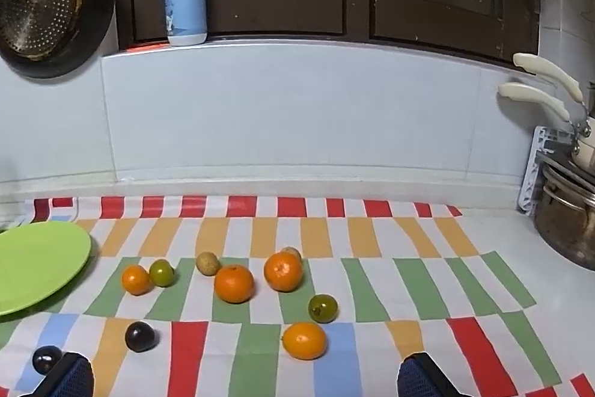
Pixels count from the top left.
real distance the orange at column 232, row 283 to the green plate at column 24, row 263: 0.294 m
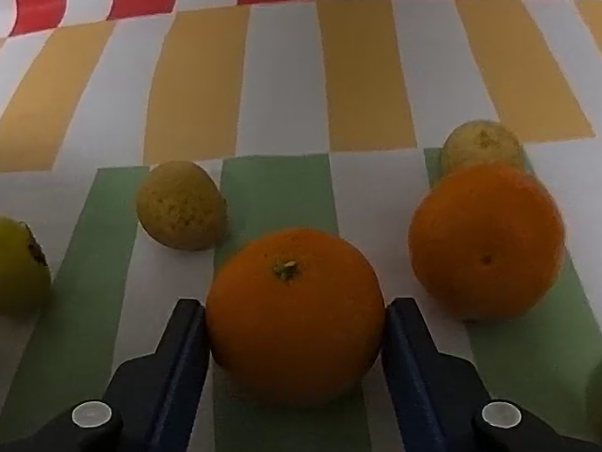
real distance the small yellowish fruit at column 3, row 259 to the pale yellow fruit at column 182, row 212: 0.053 m
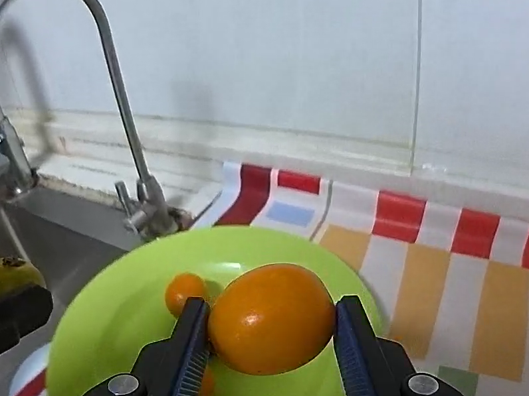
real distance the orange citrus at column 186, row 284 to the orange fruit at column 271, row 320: 0.177 m
